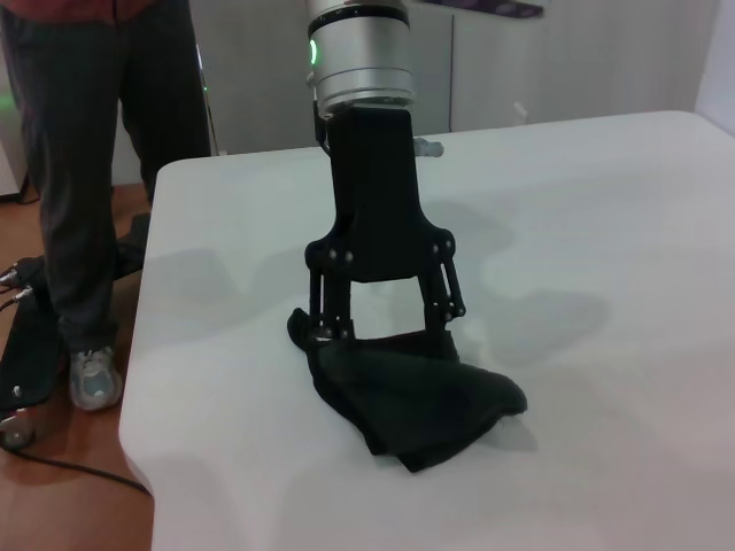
<question>Quick one: how much further out is the spot at pixel (72, 129) than the spot at pixel (569, 331)?
Options: 0.64 metres | 2.94 metres | 1.07 metres | 1.77 metres</question>
<answer>0.64 metres</answer>
<question>How far off is the spot at pixel (534, 406) from whoever took this picture?
Options: 0.83 metres | 0.20 metres | 0.10 metres | 0.41 metres</question>
<answer>0.41 metres</answer>
<question>The rag at (414, 402): less than 0.8 metres from camera?
Options: Yes | No</question>
<answer>Yes</answer>
<question>Compute the depth of the spot at pixel (526, 341) in camera coordinates.
Options: 0.46 metres | 0.24 metres</question>
<answer>0.46 metres</answer>
<question>Compute the depth of the person at (80, 172) in camera coordinates.
Options: 1.16 metres | 2.22 metres | 4.23 metres</question>
<answer>1.16 metres</answer>
<question>How far do you reckon the spot at pixel (588, 284) is from the person at (80, 172)?
Options: 0.41 metres | 0.62 metres | 0.93 metres | 0.27 metres</question>
<answer>0.93 metres</answer>
<question>Estimate how far from the lens the spot at pixel (588, 284) is.
Options: 0.51 metres | 0.88 metres</question>
<answer>0.51 metres</answer>
<question>In this picture, how far from the camera is the spot at pixel (286, 226)?
Options: 0.58 metres | 0.34 metres</question>
<answer>0.58 metres</answer>
